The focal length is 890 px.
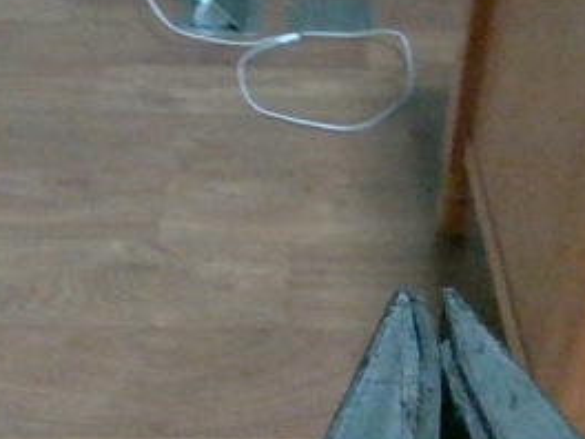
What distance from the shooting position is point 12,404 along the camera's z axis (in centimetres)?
75.7

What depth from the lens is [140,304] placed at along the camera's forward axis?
846 millimetres

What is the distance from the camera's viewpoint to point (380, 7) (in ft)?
4.401

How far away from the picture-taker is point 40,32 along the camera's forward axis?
1254 mm

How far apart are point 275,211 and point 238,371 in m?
0.219

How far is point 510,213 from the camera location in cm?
63.6

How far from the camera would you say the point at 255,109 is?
1.105 meters

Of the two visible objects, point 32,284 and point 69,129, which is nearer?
point 32,284

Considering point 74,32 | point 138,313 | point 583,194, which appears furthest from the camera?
point 74,32

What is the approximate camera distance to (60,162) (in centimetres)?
101.1

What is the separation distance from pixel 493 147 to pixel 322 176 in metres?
0.324

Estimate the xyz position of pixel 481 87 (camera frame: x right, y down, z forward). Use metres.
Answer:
(0.162, -0.113, 0.748)

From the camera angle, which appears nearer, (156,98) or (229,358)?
(229,358)

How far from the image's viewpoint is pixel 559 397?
470mm

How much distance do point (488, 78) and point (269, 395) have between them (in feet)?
1.065

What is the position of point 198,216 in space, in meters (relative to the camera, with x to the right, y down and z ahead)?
(-0.099, -0.005, 0.947)

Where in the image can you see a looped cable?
(255,49)

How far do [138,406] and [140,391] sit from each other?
16 millimetres
